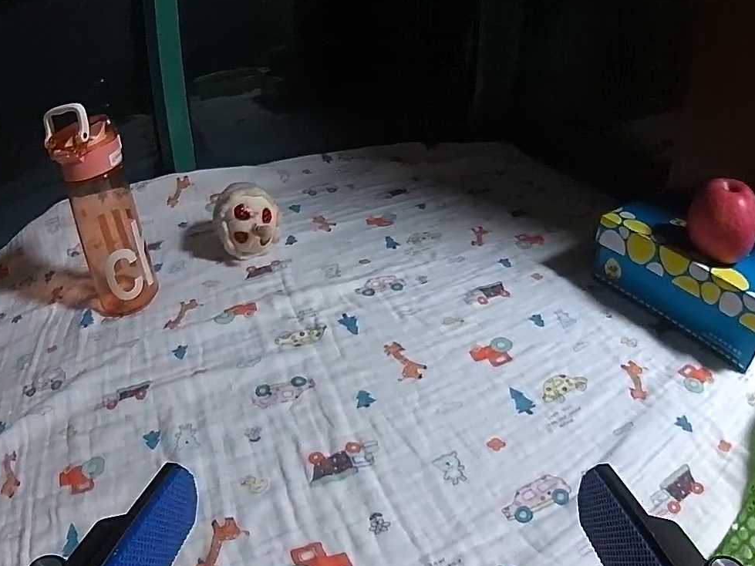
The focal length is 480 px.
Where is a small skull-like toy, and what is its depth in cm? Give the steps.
Position in the image: (250, 222)
Edge pixels: (215, 231), (278, 205)
Apparent size = √((278 - 215)² + (231 - 205)²) = 68 px
Actual size ≈ 7.9 cm
Distance = focal length × actual size / apparent size = 480 × 7.9 / 68 = 55.8 cm
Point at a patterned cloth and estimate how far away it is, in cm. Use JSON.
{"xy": [346, 376], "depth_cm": 40.3}
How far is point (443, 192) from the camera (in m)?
0.705
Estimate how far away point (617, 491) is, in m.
0.093
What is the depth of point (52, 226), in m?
0.554
